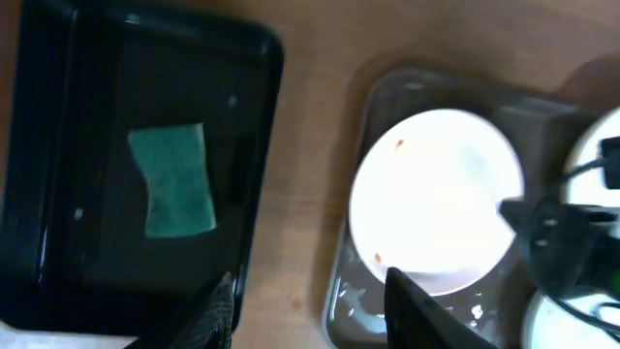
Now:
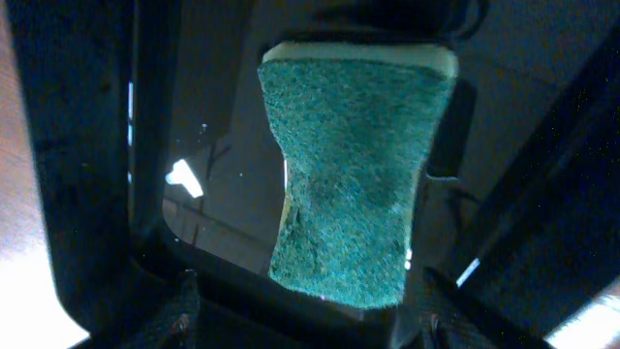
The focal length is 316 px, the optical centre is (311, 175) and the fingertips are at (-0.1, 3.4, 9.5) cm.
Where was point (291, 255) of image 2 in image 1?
[155, 216]
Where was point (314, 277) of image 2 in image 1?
[167, 223]
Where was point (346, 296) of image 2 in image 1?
[183, 229]
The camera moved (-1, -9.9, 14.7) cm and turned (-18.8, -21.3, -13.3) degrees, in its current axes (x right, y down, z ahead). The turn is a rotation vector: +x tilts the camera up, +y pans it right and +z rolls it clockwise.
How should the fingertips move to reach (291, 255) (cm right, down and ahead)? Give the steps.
Same point in image 1: (155, 216)
Lens distortion: small
Corrected for the turn = (155, 216) rotated by (18.8, 21.3, 13.3) degrees = (288, 91)
Shift in y = 91 - 255 = -164 px
Pixels from centre = 91 - 175 = -84 px
Depth = (focal length · move down - pixels from centre · move ahead) / shift = (316 · (-9.9) - (-84) · 14.7) / (-164) = (-3128.4 - (-1234.8)) / (-164) = -1893.6 / (-164) = 11.5 cm
Right of the camera = (x - centre x) · depth / focal length = (291 - 311) · 11.5 / 316 = -0.7 cm
Down from the camera = (y - centre y) · depth / focal length = (255 - 175) · 11.5 / 316 = 2.9 cm
From the fingertips = (right, down, depth) - fingertips = (-0.7, 2.9, 11.5) - (-0.1, 3.4, 9.5) = (-0.6, -0.5, 2.0) cm
Would the fingertips close on that exact spot? no
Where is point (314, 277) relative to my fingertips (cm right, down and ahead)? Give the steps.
Same point in image 1: (167, 223)
Lens distortion: small
Corrected for the turn = (167, 223) rotated by (18.8, 21.3, 13.3) degrees = (297, 99)
Shift in y = 99 - 277 = -178 px
Pixels from centre = 99 - 175 = -76 px
Depth = (focal length · move down - pixels from centre · move ahead) / shift = (316 · (-9.9) - (-76) · 14.7) / (-178) = (-3128.4 - (-1117.2)) / (-178) = -2011.2 / (-178) = 11.3 cm
Right of the camera = (x - centre x) · depth / focal length = (314 - 311) · 11.3 / 316 = 0.1 cm
Down from the camera = (y - centre y) · depth / focal length = (277 - 175) · 11.3 / 316 = 3.6 cm
From the fingertips = (right, down, depth) - fingertips = (0.1, 3.6, 11.3) - (-0.1, 3.4, 9.5) = (0.2, 0.2, 1.8) cm
Would the fingertips close on that exact spot? maybe
